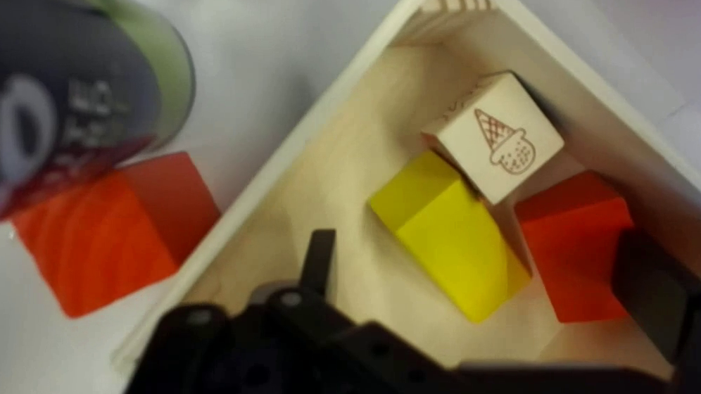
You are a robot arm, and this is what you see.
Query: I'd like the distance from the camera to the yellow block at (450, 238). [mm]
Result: 160
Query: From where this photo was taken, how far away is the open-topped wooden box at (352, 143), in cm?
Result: 17.7
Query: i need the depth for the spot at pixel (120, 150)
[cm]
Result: 12.0
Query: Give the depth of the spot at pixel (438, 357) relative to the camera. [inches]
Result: 7.6
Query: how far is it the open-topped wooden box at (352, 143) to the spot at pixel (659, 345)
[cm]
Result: 10.8
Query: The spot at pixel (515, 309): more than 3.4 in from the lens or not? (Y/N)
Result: Y.
